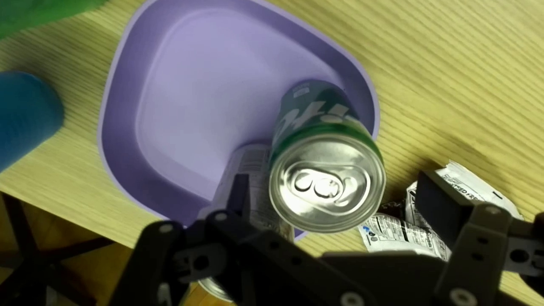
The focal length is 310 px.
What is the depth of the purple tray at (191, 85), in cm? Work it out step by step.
Physical size ≈ 17.9 cm
Edge pixels: (98, 143), (329, 38)
Apparent size = √((329 − 98)² + (143 − 38)²) = 254 px
Depth = focal length × physical size / apparent size = 310 × 17.9 / 254 = 21.8 cm
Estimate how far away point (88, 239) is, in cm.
129.0
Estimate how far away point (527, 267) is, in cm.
10.8
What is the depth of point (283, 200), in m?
0.148
